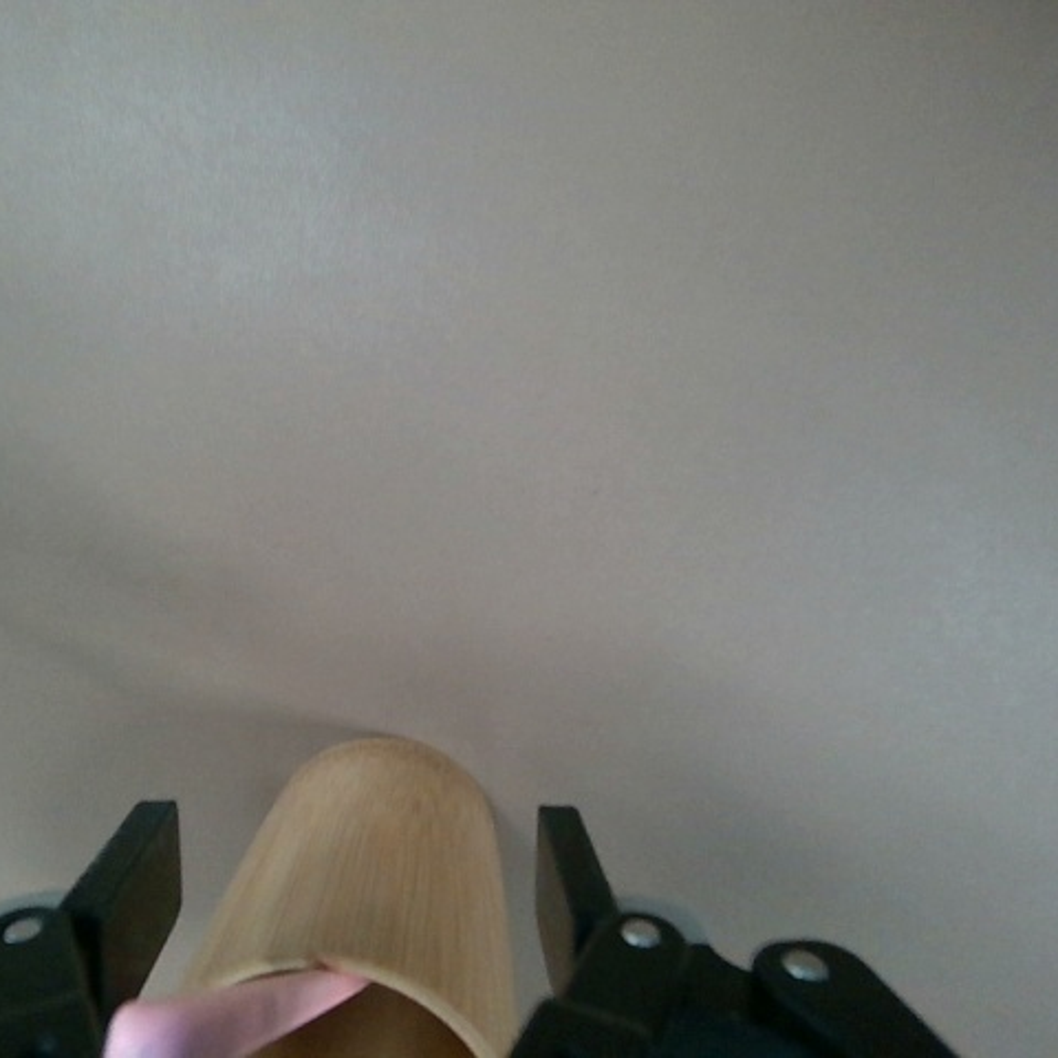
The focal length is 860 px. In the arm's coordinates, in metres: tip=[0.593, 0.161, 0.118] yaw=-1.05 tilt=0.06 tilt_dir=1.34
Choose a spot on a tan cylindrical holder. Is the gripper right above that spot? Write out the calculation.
Tan cylindrical holder: at (366, 876)
Where the gripper would land: (400, 686)
Offset right in the image ≈ -0.002 m
Offset up in the image ≈ -0.019 m
Image right, in the arm's axes = (cos(yaw), sin(yaw)) = (cos(-1.05), sin(-1.05)) = (0.498, -0.867)
Image up, in the arm's axes = (-sin(yaw), cos(yaw)) = (0.867, 0.498)
Move = offset right × image right + offset up × image up = -0.002 × (0.498, -0.867) + (-0.019) × (0.867, 0.498) = (-0.017, -0.008) m
Goal = tip + move = (0.593, 0.161) + (-0.017, -0.008) = (0.576, 0.153) m
Length of the move = √((-0.017)² + (-0.008)²) = 0.019 m
Lined up (within 0.02 m)? 0.019 < 0.02, so yes
